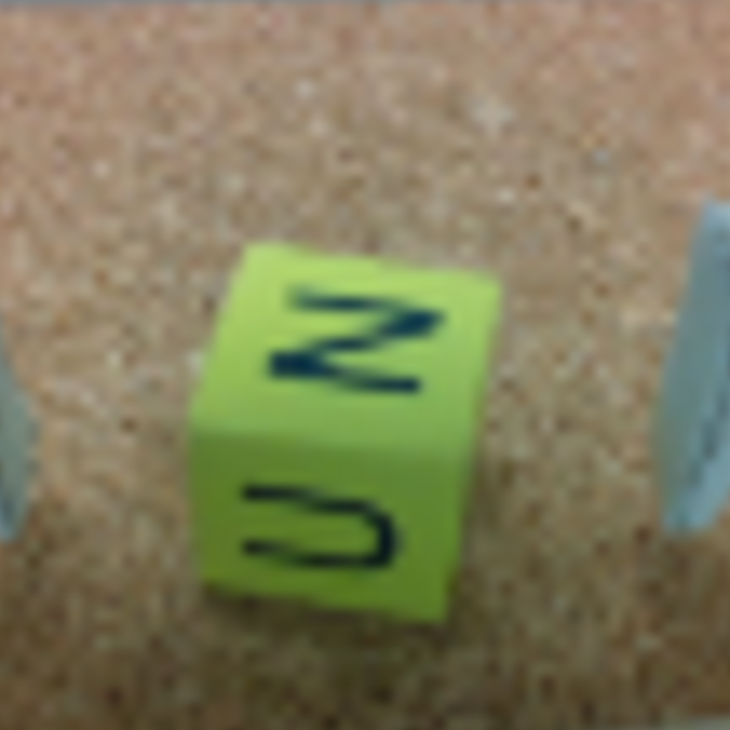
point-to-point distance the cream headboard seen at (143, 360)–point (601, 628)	no cream headboard visible
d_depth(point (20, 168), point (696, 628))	65 millimetres
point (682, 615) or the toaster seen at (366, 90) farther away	not in frame
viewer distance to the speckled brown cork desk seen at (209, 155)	261 millimetres
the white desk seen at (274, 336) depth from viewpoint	not in the image
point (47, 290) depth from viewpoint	236 millimetres
